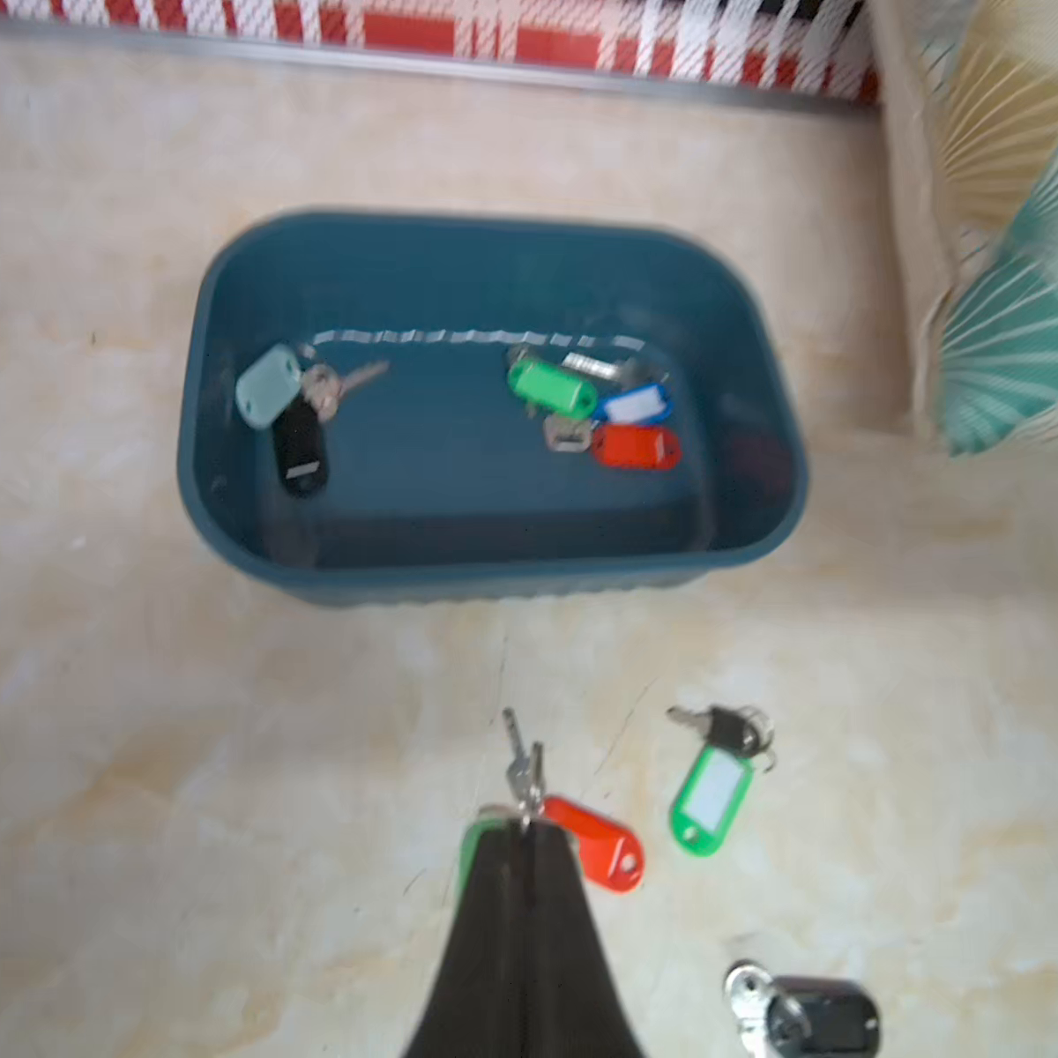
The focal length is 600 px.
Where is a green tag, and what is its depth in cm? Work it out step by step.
Position in the image: (717, 784)
Opposite edges: (685, 848), (731, 755)
Span in pixels = sqrt((731 - 685)^2 + (848 - 755)^2) = 104 px
True span: about 4.2 cm
Depth = focal length * true span / span in pixels = 600 * 4.2 / 104 = 24.2 cm
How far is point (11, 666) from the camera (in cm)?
23.3
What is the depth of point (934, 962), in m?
0.24
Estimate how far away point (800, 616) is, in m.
0.29
